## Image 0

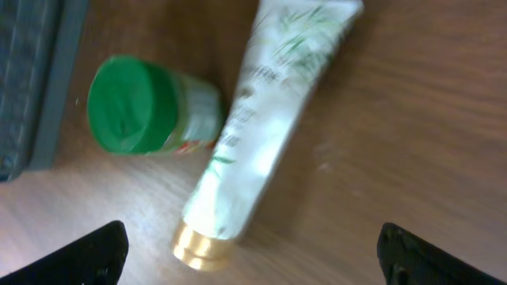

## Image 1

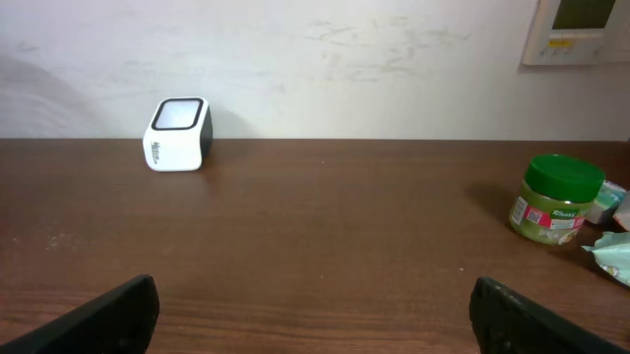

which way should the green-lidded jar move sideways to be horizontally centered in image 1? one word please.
Left.
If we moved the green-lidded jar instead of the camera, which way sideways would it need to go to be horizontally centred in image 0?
Right.
